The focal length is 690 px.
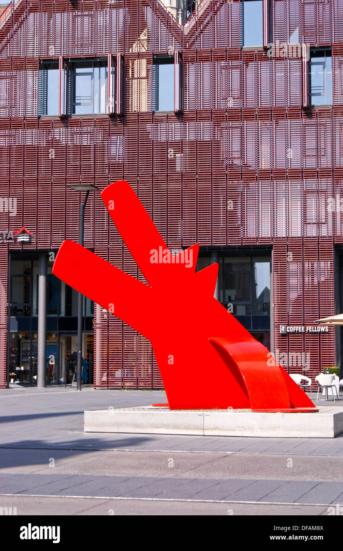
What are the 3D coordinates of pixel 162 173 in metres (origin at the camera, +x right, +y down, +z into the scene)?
(-0.40, -4.69, 31.67)

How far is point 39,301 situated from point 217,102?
12.5 meters

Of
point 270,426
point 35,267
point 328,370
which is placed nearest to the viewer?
point 270,426

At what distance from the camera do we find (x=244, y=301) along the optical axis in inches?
1329

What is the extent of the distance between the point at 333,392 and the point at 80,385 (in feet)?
39.5

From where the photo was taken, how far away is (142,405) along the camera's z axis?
2081 cm

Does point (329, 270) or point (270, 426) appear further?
point (329, 270)

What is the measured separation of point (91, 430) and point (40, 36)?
24.6 metres

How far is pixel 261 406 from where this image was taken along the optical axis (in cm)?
1388

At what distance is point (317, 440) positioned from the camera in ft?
42.7

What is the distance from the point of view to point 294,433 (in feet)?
43.7

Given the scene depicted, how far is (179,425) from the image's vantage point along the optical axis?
549 inches

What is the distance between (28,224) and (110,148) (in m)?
5.26

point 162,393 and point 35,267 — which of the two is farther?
point 35,267

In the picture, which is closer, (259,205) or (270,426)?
(270,426)

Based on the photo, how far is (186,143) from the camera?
3175 centimetres

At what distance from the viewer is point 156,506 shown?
7406 millimetres

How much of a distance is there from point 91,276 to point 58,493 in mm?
6744

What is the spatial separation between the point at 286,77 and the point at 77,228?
11.7 metres

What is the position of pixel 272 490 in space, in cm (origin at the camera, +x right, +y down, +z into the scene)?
(120, 255, 821)

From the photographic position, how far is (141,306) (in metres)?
14.5

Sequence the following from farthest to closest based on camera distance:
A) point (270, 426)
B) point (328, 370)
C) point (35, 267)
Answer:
point (35, 267)
point (328, 370)
point (270, 426)

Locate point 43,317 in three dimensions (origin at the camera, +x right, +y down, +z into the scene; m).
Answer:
(-6.16, 2.01, 33.31)
